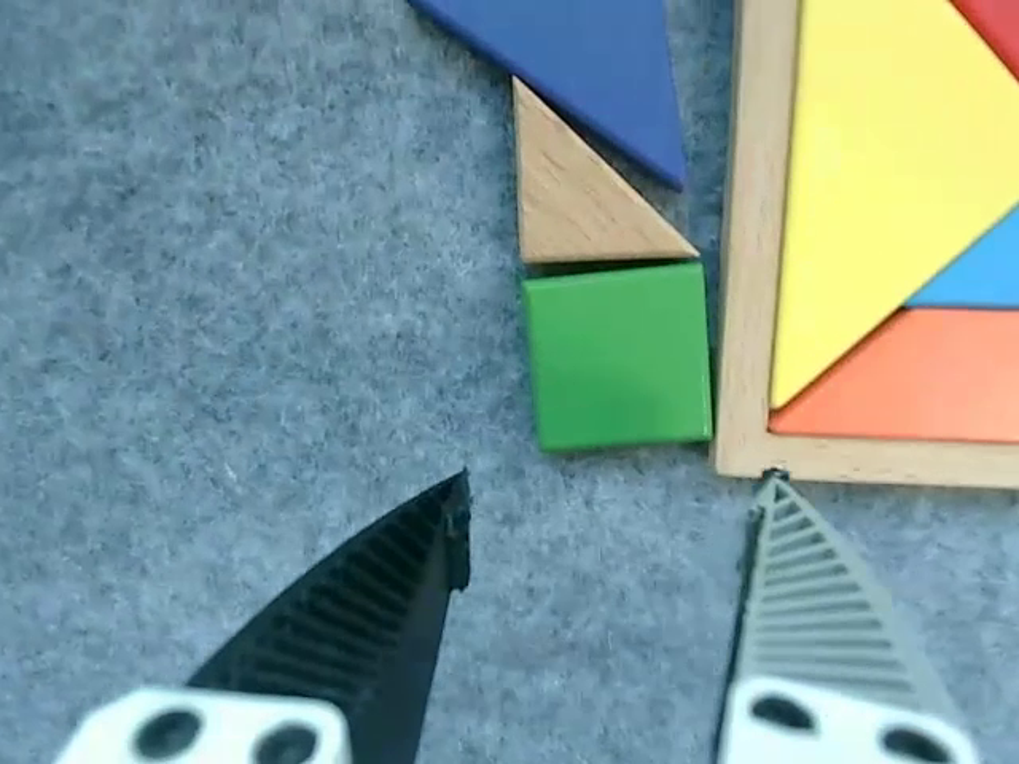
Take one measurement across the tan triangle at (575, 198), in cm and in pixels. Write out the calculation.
True span ≈ 2.3 cm
Edges: (520, 255), (608, 164)
Span in the image = sqrt((608 - 520)^2 + (255 - 164)^2) = 127 px
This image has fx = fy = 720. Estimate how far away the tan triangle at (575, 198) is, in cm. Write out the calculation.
Depth = focal length * true span / span in the image = 720 * 2.3 / 127 = 13.0 cm
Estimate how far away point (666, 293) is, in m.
0.14
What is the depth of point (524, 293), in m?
0.14
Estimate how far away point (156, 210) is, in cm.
15.4
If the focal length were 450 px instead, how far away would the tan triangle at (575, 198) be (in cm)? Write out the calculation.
Depth = focal length * true span / span in the image = 450 * 2.3 / 127 = 8.1 cm
